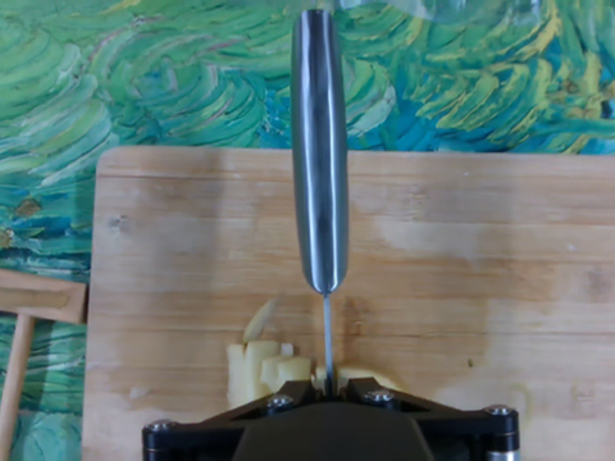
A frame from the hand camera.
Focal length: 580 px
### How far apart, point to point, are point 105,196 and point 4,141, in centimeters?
My estimate is 6.2 centimeters.

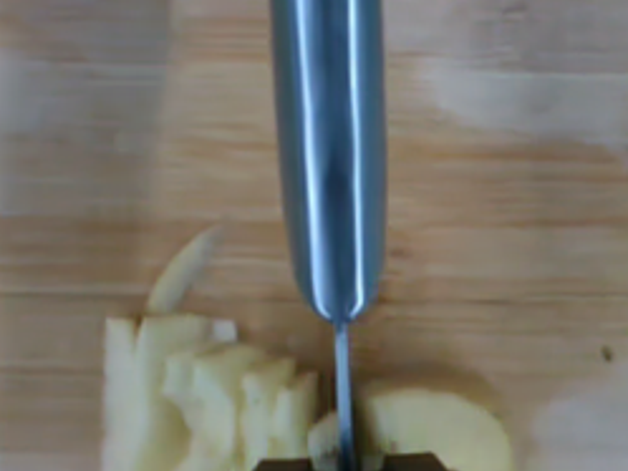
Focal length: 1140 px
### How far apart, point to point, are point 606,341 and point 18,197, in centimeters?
My estimate is 15.7 centimeters.

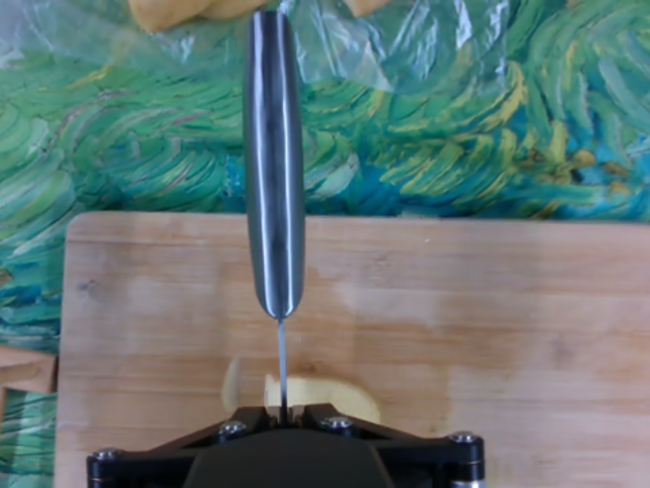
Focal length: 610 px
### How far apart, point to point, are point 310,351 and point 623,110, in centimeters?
My estimate is 19.5 centimeters.

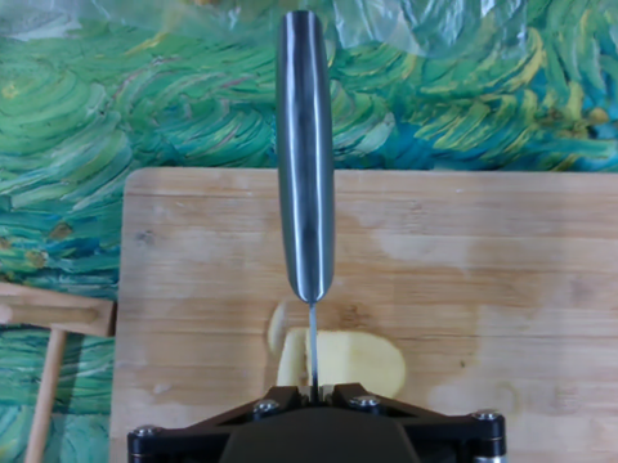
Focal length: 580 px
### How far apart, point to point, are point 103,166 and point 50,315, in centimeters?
My estimate is 9.9 centimeters.

